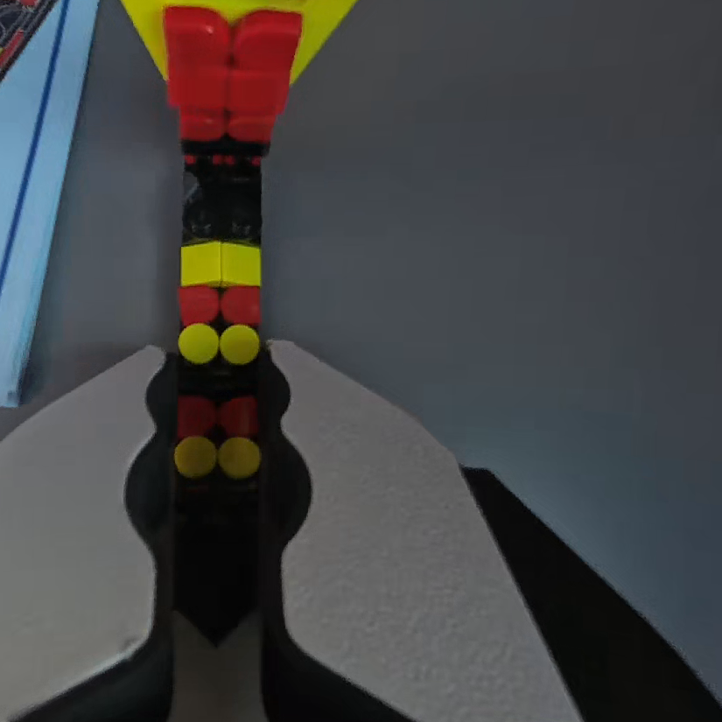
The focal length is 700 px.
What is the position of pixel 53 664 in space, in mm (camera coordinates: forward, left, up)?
(62, 30, -30)

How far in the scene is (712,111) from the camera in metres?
0.18

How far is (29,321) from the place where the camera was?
0.444 feet

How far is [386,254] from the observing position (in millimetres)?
158

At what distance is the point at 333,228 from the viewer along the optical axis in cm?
15.6

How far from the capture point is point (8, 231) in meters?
0.14

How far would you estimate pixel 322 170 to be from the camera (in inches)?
6.18

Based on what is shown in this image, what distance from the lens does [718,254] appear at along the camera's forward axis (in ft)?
0.57

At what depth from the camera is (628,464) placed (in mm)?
163

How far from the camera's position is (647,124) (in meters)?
0.18
